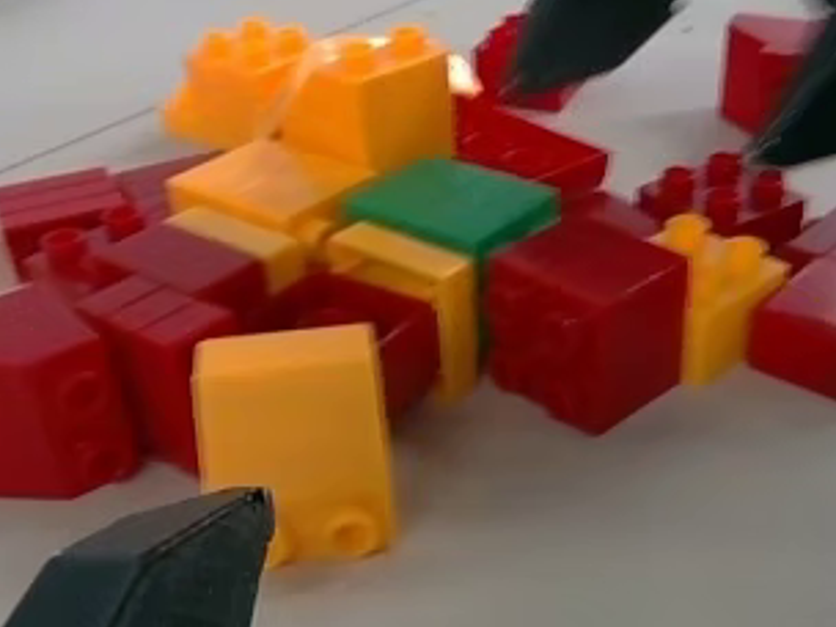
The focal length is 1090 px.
A crop window starts centred on the image; to bring it closer to the yellow brick at x=290, y=405, should it slide left or right?
=> left
In this photo, which edge of the yellow brick at x=290, y=405 faces toward the green block at x=460, y=207: left or right?
=> right
If the photo were flipped upside down, which of the yellow brick at x=290, y=405 or the green block at x=460, y=207 would end up nearer the bottom edge?
=> the green block
Turn the image a quarter turn counterclockwise. Which of the green block at x=460, y=207 or the yellow brick at x=290, y=405 would then be further right?
=> the yellow brick
